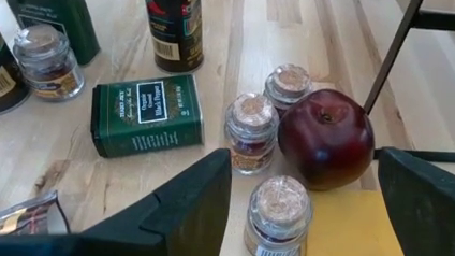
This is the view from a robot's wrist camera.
Query: Suppose the robot wants the red apple dead centre in its view. Should it rotate the camera left or right?
A. right B. left
Result: A. right
Query: If you swept your gaze across the photo from one side edge to the other, which edge, left or right, should you start from to reach the red apple as late as possible?
A. right B. left
Result: B. left
